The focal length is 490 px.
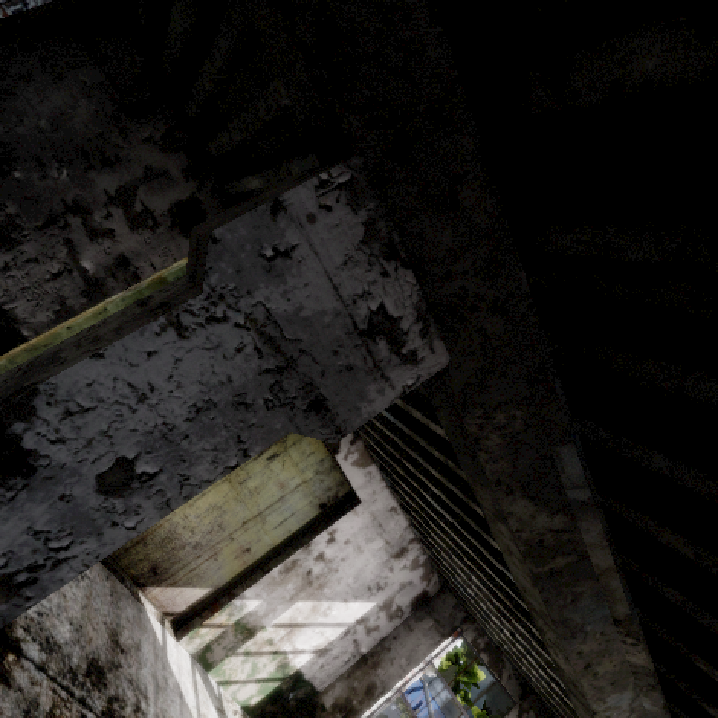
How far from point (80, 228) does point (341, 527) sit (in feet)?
22.2

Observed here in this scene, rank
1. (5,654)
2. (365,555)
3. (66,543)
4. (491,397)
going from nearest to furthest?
(66,543), (491,397), (5,654), (365,555)

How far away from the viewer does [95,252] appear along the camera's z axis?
22.0 ft

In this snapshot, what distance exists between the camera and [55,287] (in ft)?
21.8

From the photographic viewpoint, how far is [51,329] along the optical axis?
23.1 feet

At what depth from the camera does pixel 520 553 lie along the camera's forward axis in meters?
2.54

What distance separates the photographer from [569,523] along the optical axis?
8.05 ft

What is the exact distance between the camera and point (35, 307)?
6.63m

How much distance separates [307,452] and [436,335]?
772 centimetres

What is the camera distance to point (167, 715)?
7.14 metres

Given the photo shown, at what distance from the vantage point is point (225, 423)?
61.8 inches

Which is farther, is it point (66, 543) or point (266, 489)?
point (266, 489)

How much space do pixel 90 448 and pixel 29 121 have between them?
259 inches

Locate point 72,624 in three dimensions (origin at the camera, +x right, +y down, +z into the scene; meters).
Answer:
(-3.51, 3.23, 6.32)

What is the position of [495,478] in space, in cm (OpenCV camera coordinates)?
(64, 55, 230)

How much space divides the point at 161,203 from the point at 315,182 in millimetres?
6244

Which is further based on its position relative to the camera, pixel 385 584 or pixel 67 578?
pixel 385 584

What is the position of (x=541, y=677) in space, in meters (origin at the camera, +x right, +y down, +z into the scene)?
(2.67, 4.61, 7.39)

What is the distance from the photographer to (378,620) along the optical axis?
1059 cm

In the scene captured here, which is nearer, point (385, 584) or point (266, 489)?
point (266, 489)

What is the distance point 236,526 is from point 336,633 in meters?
3.30

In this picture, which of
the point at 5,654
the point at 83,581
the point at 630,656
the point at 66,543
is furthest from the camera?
the point at 83,581

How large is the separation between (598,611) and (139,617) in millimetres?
7589
